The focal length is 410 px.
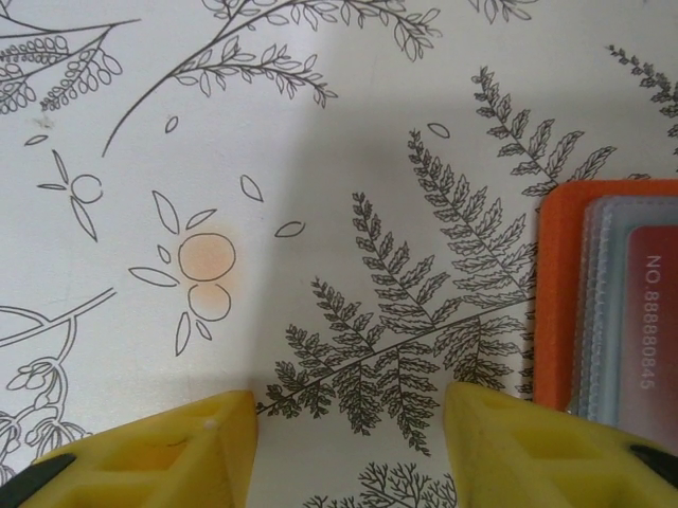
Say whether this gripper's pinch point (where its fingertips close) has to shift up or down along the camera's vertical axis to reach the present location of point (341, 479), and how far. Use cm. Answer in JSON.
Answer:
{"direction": "down", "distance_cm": 1.8}

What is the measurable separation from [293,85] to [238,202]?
0.092 feet

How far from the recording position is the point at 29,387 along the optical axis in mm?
94

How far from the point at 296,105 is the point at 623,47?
72 mm

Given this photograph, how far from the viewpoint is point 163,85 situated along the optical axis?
0.089 m

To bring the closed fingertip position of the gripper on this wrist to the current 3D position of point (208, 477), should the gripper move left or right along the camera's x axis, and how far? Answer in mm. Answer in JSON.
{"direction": "left", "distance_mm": 23}

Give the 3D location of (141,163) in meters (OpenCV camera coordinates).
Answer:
(-0.044, -0.020, 0.090)

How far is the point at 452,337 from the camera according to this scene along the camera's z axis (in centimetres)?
9.3

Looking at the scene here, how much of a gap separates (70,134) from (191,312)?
0.047m

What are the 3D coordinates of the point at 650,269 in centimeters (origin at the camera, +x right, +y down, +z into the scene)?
(6.1, 0.3, 8.0)

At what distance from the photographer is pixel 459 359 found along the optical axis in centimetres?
9.4

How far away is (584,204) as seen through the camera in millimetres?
85

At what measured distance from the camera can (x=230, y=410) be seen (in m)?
0.078

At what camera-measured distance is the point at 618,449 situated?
6.2 cm

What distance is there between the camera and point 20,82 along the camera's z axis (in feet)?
0.292

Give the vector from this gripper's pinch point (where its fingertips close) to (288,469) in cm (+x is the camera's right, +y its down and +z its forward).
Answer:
(-1.4, 1.6, 0.2)

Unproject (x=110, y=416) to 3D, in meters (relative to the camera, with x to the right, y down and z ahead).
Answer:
(-0.054, 0.038, 0.095)

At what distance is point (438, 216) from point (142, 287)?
6.8 centimetres

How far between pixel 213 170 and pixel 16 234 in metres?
0.047

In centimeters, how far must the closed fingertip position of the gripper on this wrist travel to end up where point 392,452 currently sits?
1.5

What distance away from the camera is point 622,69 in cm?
8.9

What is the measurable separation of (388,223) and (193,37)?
5.8 centimetres
